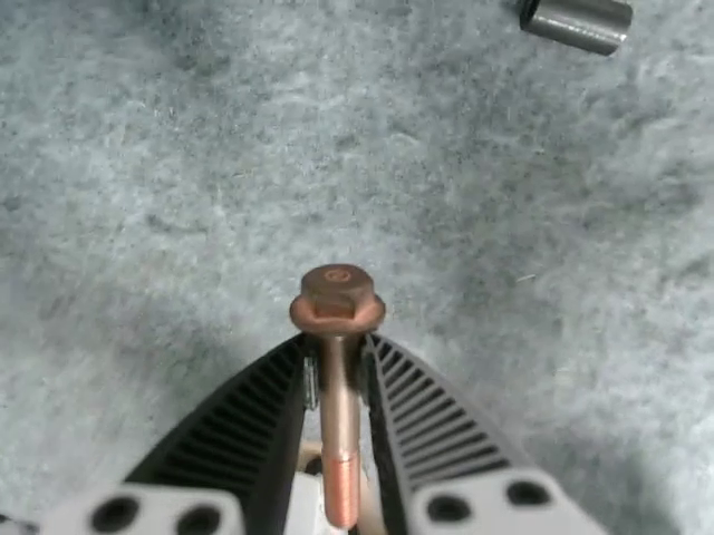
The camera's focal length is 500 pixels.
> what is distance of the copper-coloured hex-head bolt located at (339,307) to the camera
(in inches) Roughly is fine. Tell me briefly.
Somewhere near 5in.
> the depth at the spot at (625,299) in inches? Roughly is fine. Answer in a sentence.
The camera is 9in from the spot at (625,299).
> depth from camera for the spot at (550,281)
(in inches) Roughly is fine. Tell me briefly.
Somewhere near 9in.
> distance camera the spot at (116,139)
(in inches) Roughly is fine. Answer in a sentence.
It's about 8in away.
